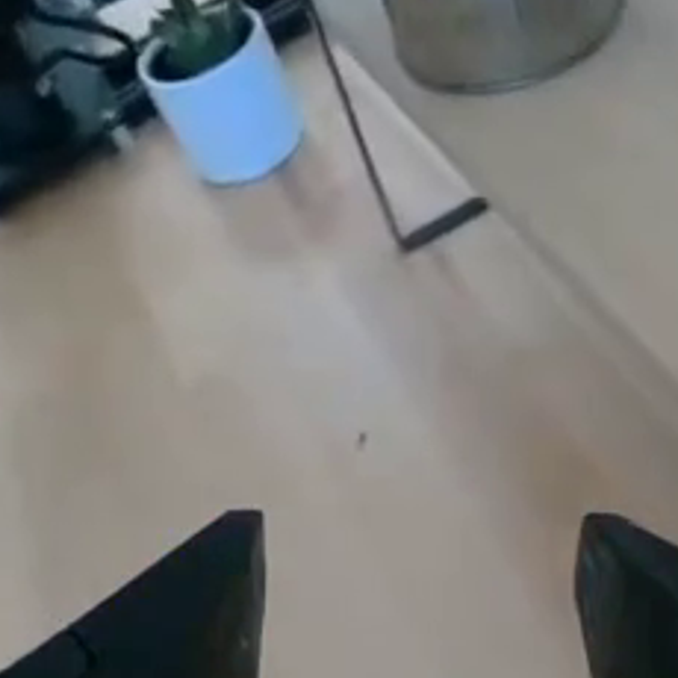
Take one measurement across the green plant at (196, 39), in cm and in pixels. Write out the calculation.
Actual size ~ 4.4 cm
Opposite edges: (186, 77), (206, 6)
Apparent size = sqrt((206 - 186)**2 + (77 - 6)**2) = 74 px
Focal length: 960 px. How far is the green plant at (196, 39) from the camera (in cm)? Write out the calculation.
Distance = focal length * actual size / apparent size = 960 * 4.4 / 74 = 57.1 cm
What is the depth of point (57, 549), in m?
0.443
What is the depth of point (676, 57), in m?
0.285
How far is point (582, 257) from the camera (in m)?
0.250
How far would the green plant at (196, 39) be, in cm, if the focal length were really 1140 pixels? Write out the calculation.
Distance = focal length * actual size / apparent size = 1140 * 4.4 / 74 = 67.8 cm
